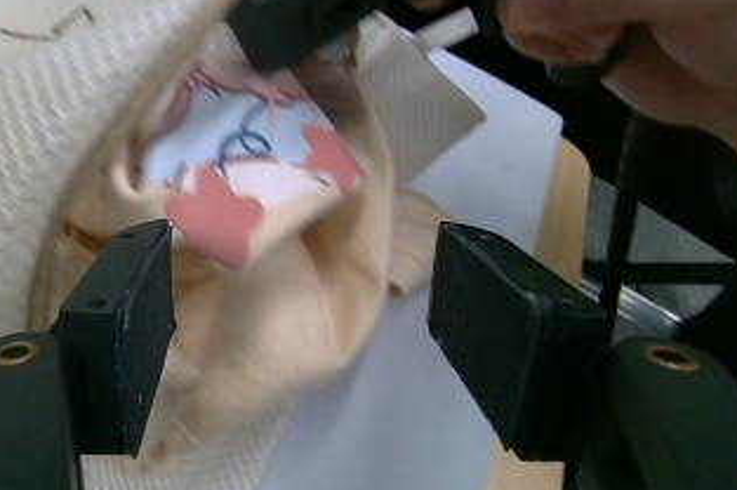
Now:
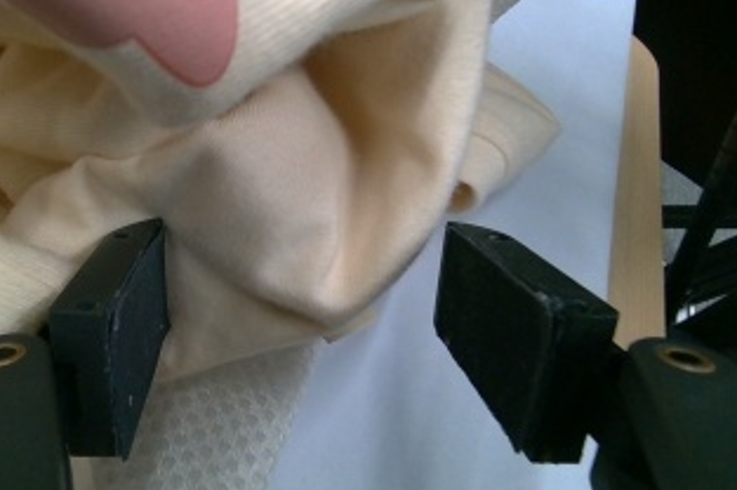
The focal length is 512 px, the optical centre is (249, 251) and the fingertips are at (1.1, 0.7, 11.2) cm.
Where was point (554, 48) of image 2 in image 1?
[485, 167]
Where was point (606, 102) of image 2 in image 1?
[526, 205]
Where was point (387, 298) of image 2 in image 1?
[360, 366]
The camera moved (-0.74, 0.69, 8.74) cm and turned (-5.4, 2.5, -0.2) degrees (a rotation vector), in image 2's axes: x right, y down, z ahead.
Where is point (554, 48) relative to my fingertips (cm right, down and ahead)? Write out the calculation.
In image 1: (485, 167)
Lens distortion: small
With the camera's turn undone = (485, 167) rotated by (5.4, -2.5, 0.2) degrees = (463, 119)
Disparity in x = 463 − 554 = -91 px
Pixels from centre = 463 − 249 = 214 px
Depth = (focal length × move right − pixels from centre × move ahead) ÷ disparity = (512 × (-0.74) − 214 × 8.74) ÷ (-91) = (-378.88 − 1870.36) ÷ (-91) = -2249.24 ÷ (-91) = 24.7 cm
Right of the camera ≈ 14.9 cm
Down from the camera ≈ -9.9 cm
Offset = (right, down, depth) − fingertips = (14.9, -9.9, 24.7) − (1.1, 0.7, 11.2) = (13.8, -10.6, 13.5) cm
Is that point where the fingertips would close? no
